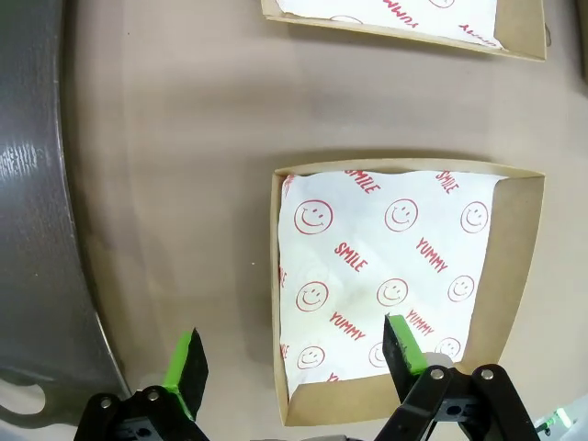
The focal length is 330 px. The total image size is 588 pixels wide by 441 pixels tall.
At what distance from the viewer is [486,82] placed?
142 mm

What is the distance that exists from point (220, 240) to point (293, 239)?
36mm

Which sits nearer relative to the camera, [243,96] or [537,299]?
[243,96]

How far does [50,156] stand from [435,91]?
19.7 cm

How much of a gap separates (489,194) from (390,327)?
0.097 m

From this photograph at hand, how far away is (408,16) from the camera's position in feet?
0.421

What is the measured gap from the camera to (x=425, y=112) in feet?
0.479

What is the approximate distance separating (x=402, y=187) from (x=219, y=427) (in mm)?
202

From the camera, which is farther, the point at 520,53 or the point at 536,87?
the point at 536,87

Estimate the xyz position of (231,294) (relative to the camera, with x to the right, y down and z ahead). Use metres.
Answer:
(-0.033, 0.037, 0.170)

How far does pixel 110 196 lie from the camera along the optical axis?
14.9cm

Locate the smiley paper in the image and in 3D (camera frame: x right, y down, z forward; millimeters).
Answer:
(386, 267), at (49, 23, 170)

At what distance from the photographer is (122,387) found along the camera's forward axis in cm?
18.5

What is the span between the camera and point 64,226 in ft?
0.486

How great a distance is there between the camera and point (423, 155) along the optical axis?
0.153 meters

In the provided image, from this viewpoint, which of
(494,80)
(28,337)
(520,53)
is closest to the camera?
(520,53)

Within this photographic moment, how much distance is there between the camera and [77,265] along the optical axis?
0.510 ft

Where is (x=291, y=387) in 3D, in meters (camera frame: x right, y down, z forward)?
(-0.001, 0.099, 0.186)
